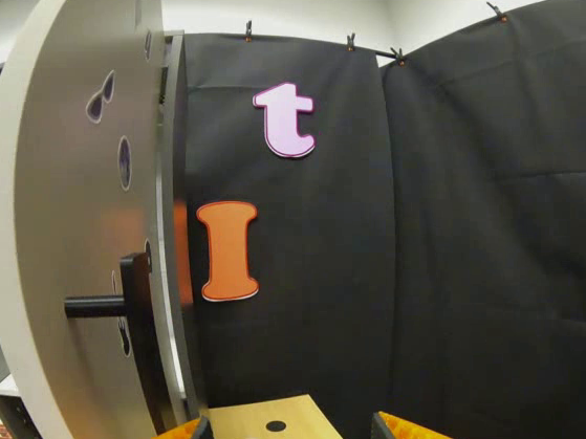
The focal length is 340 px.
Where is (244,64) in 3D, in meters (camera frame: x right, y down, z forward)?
(-0.057, -0.218, 0.369)

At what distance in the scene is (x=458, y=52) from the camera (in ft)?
1.04

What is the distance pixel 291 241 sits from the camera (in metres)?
0.38

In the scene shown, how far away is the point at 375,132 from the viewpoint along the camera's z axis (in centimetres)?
41.7

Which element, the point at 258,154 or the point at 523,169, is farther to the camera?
the point at 258,154

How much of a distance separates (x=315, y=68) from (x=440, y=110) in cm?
16.7

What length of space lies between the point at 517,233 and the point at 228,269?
0.31 meters

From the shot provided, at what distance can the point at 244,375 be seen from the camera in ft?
1.18

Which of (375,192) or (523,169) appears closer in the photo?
(523,169)

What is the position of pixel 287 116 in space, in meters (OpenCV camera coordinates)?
(-0.006, -0.139, 0.380)

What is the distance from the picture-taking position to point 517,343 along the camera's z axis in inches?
10.06

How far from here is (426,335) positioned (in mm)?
372

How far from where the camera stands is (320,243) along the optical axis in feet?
1.28

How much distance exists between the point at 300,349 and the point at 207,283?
0.481 feet

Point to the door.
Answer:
(65, 250)

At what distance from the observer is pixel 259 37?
376 mm

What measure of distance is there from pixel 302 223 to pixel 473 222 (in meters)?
0.19
